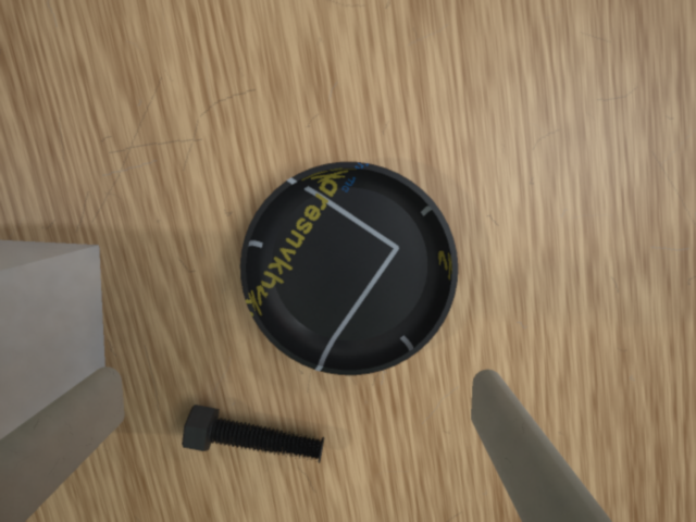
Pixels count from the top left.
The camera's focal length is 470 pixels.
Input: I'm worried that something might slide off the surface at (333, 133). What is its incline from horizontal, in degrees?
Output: 0 degrees
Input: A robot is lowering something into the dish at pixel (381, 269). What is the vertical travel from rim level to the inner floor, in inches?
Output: 0.5 in
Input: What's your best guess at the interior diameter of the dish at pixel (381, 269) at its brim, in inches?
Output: 2.8 in
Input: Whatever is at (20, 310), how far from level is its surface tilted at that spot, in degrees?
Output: 90 degrees
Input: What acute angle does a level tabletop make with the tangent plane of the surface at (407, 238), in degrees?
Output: 0 degrees
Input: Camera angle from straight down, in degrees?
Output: 10 degrees
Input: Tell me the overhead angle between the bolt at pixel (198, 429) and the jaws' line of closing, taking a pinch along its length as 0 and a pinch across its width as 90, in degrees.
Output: 10 degrees
